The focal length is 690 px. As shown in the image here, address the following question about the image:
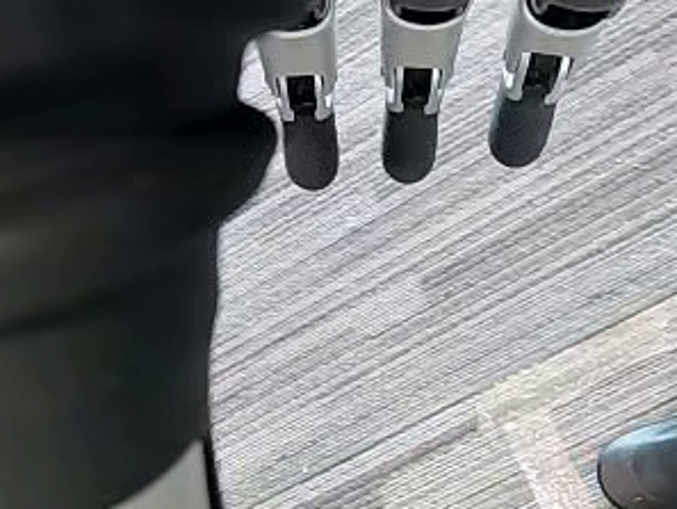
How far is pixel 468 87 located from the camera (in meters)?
0.632

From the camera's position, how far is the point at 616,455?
1.707 feet

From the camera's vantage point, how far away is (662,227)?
55.4 cm

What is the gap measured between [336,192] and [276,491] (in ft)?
0.916

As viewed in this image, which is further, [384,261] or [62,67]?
[384,261]

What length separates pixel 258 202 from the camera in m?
0.695

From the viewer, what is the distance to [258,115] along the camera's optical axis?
0.066m

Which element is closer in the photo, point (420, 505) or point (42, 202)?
point (42, 202)

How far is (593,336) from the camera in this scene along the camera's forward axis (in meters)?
0.561

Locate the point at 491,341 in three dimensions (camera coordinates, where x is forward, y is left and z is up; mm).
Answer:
(591, -131, -74)

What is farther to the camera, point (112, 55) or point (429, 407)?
point (429, 407)

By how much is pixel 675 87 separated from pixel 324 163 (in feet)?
1.618

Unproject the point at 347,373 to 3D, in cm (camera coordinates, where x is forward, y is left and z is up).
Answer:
(63.5, -0.8, -10.7)

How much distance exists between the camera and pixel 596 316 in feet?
1.845

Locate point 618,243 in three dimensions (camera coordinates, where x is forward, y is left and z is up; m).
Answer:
(0.564, -0.233, 0.009)

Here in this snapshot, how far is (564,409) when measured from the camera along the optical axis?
56.1cm

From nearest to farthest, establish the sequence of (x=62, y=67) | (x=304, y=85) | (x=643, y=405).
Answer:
(x=62, y=67)
(x=304, y=85)
(x=643, y=405)

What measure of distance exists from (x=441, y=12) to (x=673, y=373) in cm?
49.3

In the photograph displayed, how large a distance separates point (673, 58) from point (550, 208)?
166 millimetres

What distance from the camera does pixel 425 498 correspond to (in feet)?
1.944

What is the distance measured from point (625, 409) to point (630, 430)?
0.016 m

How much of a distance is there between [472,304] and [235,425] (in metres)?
0.252

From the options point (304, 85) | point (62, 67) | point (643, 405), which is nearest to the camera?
point (62, 67)
